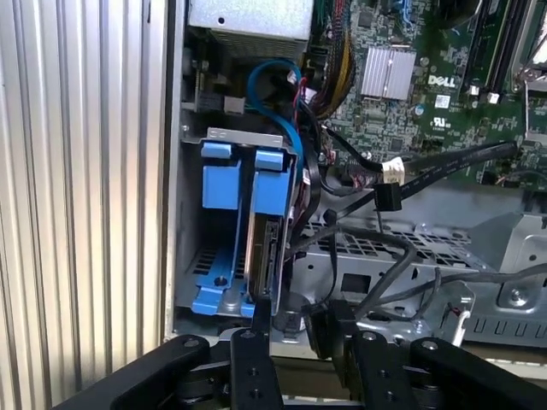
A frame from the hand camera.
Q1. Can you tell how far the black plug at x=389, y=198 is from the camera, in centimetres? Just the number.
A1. 16.3

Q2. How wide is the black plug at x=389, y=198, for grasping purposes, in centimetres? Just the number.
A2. 1.3

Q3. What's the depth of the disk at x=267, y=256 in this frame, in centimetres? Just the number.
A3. 22.3

